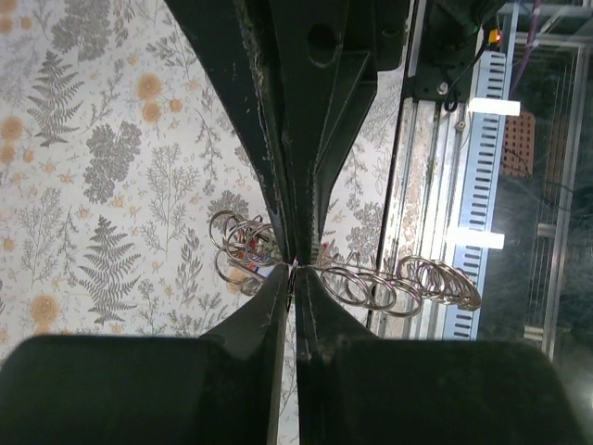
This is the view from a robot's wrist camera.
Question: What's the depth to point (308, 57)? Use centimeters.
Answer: about 8.9 centimeters

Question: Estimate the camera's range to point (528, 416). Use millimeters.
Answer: about 29 millimeters

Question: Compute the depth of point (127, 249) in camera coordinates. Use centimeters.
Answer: about 51.8 centimeters

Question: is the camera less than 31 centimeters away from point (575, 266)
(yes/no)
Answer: no

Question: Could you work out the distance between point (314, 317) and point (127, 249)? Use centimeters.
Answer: about 49.7 centimeters

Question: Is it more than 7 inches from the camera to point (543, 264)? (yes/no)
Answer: yes

